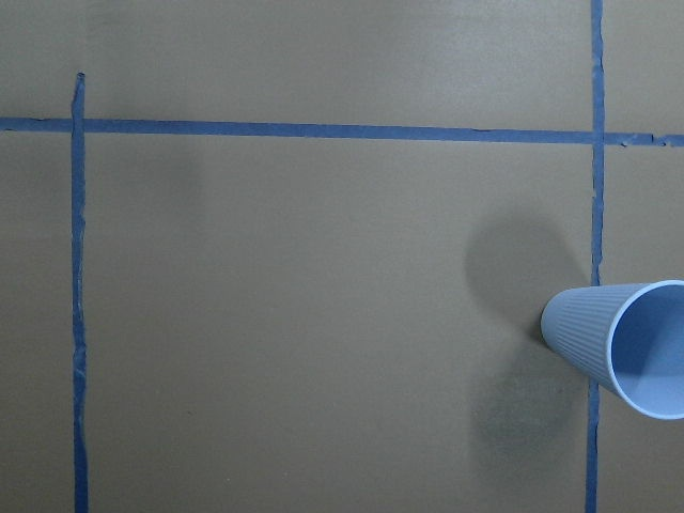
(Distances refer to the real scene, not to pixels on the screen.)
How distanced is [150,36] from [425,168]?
0.747 ft

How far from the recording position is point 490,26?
389mm

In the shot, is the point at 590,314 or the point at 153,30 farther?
the point at 153,30

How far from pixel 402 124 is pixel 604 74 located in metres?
0.170

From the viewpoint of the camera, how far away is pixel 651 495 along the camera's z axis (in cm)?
40.7

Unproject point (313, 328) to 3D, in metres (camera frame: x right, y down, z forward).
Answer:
(-0.022, 0.053, 0.380)

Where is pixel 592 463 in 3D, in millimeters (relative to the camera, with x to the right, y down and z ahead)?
(203, 166, 402)

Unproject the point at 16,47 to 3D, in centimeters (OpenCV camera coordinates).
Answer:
(-23.6, -15.4, 35.8)

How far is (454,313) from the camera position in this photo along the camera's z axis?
390mm

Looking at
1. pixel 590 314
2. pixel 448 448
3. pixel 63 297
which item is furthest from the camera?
pixel 448 448

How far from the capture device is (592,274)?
400 mm

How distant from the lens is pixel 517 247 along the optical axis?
394 mm

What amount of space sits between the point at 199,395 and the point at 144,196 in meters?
0.154

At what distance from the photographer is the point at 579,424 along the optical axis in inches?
15.77

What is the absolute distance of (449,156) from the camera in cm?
38.8

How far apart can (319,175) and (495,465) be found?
267 mm

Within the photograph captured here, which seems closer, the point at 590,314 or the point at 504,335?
the point at 590,314

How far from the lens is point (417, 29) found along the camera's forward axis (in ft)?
1.259

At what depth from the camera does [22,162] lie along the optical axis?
360 millimetres

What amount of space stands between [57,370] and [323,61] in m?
0.303

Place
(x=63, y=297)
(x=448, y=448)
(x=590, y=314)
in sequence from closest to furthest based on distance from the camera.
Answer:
(x=590, y=314)
(x=63, y=297)
(x=448, y=448)

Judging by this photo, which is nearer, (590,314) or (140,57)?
(590,314)
